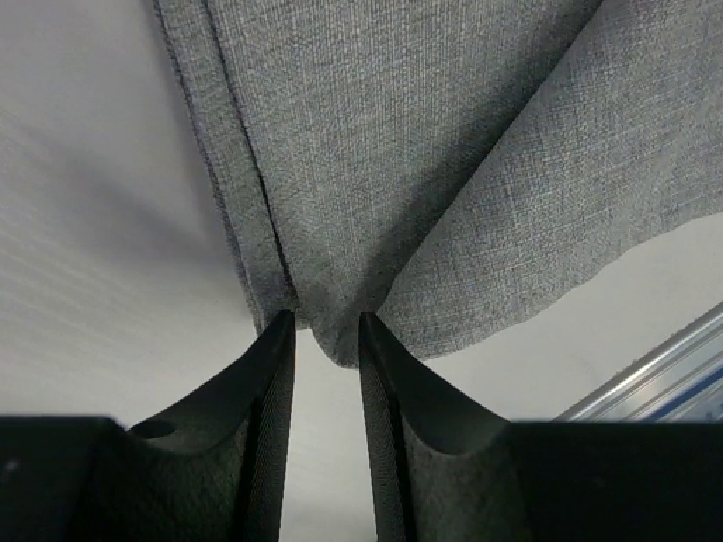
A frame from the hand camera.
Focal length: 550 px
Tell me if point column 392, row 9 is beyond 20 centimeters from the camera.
no
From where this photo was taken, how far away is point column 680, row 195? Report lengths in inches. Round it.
7 inches
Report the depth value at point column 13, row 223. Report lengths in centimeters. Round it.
12 centimeters
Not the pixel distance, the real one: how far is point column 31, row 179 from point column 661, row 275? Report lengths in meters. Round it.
0.23 meters
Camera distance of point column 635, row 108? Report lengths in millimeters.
143 millimeters
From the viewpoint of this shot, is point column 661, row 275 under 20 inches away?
yes
